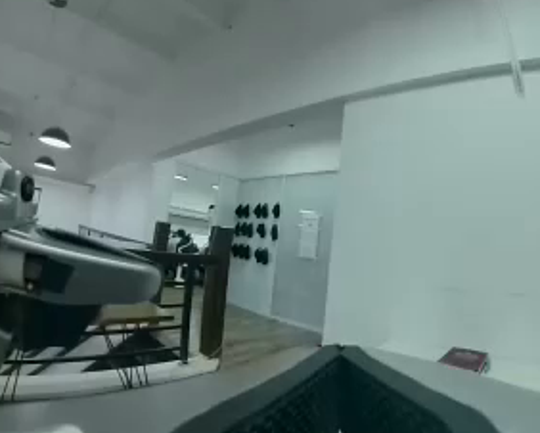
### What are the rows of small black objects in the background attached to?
The back wall

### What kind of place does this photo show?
It shows an indoor room with white walls and a wooden floor.

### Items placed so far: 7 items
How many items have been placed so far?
So far, 7 items have been placed.

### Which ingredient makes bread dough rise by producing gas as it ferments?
Yeast

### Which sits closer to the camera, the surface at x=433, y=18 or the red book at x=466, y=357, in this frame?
the red book at x=466, y=357

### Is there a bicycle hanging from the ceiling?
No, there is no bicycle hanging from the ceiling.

